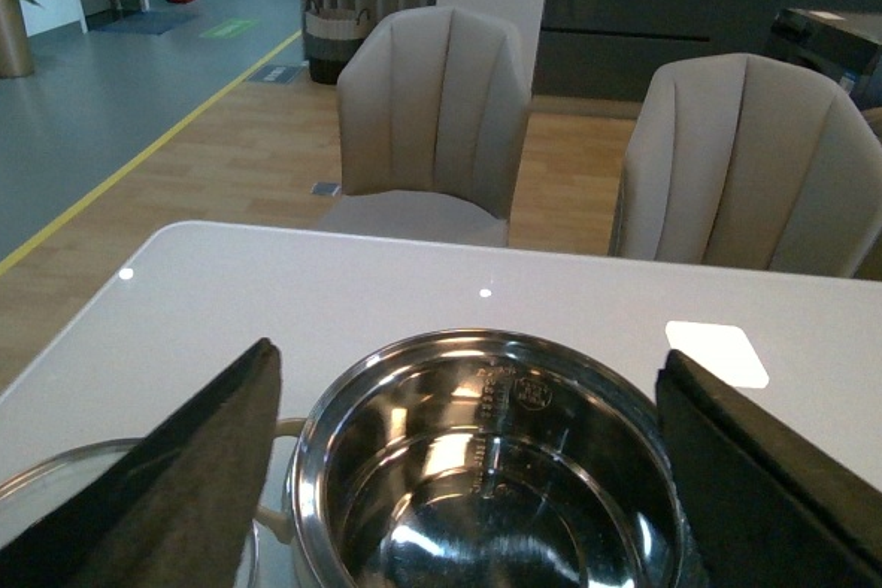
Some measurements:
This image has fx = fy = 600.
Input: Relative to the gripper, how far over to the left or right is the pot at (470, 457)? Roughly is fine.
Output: Best guess: 4 centimeters to the right.
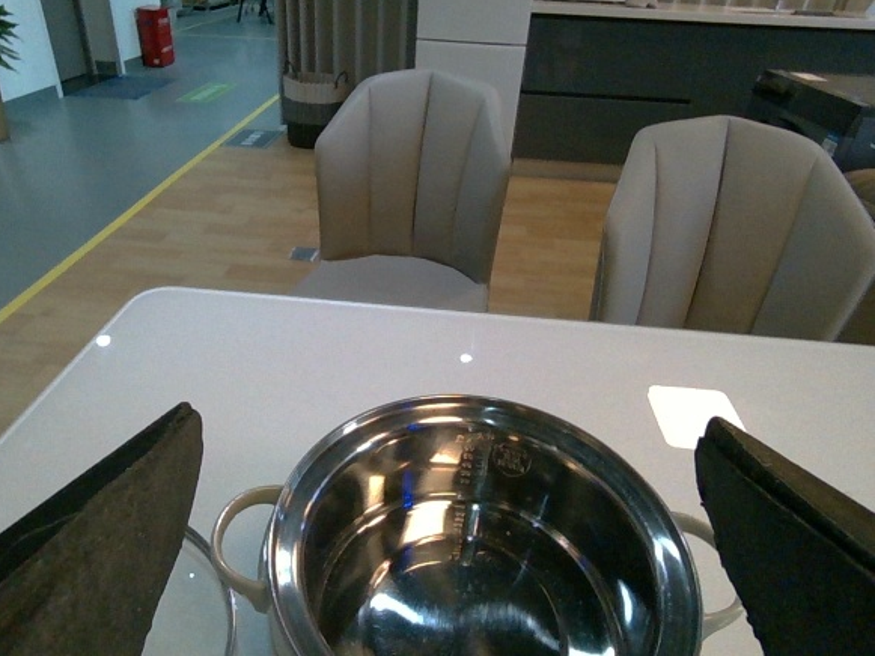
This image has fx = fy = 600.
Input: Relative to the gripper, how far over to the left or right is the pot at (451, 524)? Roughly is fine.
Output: Best guess: 4 centimeters to the right.
